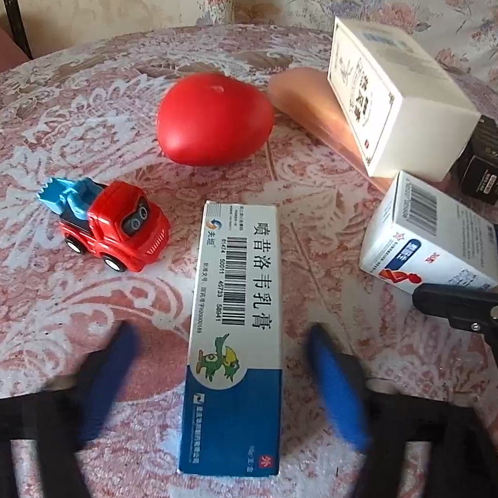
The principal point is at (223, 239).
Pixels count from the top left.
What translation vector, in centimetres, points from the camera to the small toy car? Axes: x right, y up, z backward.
-4.4, 1.1, -11.4
